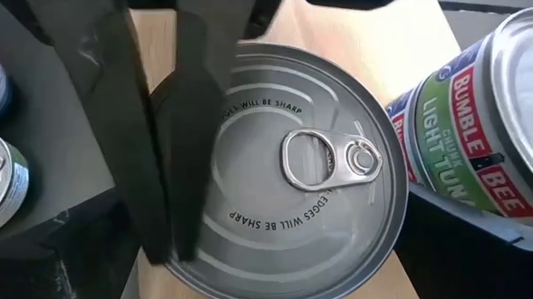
Query: Identify whether the tilted Bumble Bee tin at (x=473, y=132) is left or right of the gripper in the image.
Result: Right.
Query: From fingertips to the silver-lidded tin at (x=302, y=167), what's the distance? Answer in m.
Result: 0.020 m.
